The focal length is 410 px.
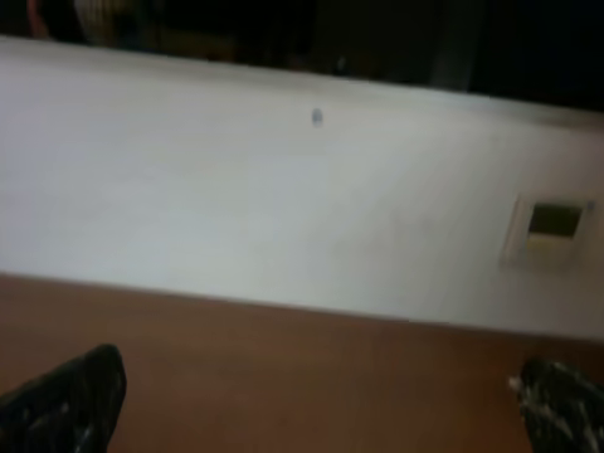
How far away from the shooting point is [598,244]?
2.199ft

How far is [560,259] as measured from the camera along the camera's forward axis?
679mm

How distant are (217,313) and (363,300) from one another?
25.5cm

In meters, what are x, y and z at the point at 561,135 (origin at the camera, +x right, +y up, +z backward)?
(0.408, 0.143, -0.614)

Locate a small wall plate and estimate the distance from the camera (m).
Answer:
[551,225], 0.654 m

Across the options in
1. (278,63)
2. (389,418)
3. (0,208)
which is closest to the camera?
(389,418)

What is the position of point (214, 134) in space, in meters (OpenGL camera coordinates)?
(-0.135, 0.145, -0.645)

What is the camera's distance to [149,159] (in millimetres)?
666

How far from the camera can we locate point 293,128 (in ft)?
2.09

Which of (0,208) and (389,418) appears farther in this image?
(0,208)

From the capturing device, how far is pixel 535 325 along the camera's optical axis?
2.402 feet

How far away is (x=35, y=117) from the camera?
65.2 centimetres

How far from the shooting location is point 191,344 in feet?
2.01

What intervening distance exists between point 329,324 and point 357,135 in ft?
1.04

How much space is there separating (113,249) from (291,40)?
461mm

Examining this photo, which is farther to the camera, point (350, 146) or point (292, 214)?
point (292, 214)

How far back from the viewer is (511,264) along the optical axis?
69.3 cm

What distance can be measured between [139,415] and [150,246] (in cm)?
30.9
